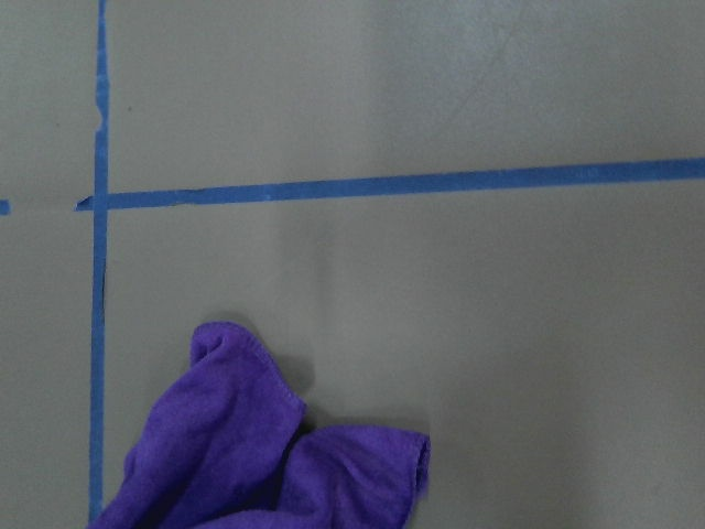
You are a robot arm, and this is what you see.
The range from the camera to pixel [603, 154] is 249 millimeters.
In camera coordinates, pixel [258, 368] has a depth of 278 millimeters.
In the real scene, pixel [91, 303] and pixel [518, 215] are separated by 259 millimeters, point to point.
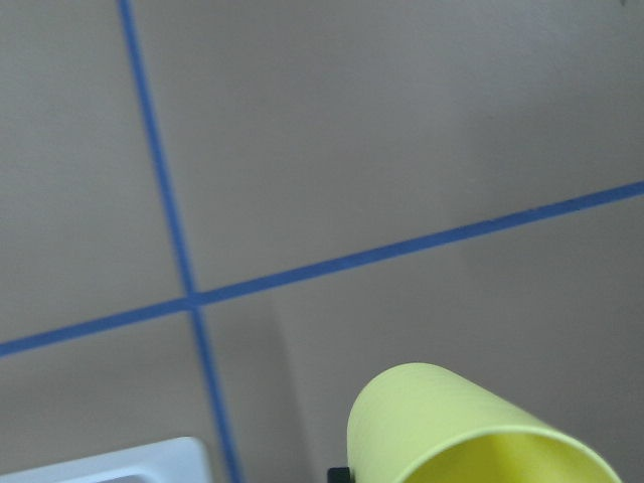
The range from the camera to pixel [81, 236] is 359 millimeters.
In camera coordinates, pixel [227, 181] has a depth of 361 millimeters.
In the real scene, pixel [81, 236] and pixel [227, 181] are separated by 120 millimeters, point to point.
